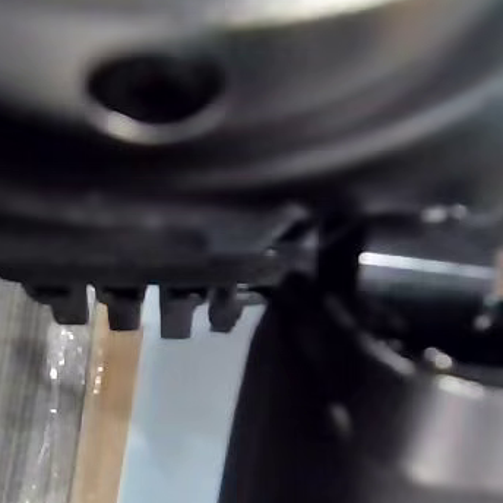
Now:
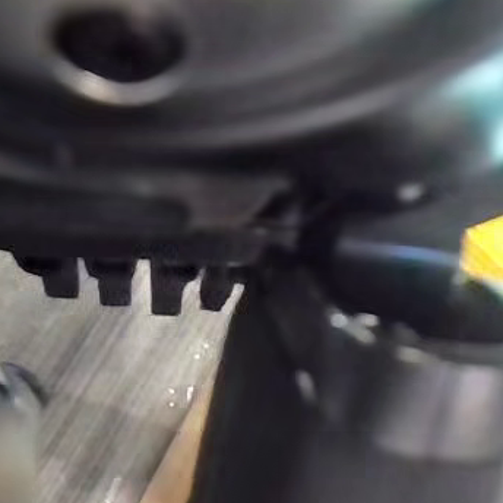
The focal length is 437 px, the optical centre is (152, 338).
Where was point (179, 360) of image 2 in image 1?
hidden
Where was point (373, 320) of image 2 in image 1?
moved
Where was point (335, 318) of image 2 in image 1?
moved
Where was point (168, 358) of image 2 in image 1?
hidden
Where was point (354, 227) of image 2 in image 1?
moved
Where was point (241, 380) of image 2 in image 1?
on the gripper
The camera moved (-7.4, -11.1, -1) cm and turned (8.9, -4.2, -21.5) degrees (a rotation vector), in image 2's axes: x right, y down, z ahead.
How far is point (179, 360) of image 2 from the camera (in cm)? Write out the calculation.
Match in image 1: hidden, so can't triangulate
Depth: about 63.2 cm
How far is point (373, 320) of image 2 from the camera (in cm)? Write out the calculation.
Match in image 1: it moved, so can't triangulate
Depth: about 5.0 cm
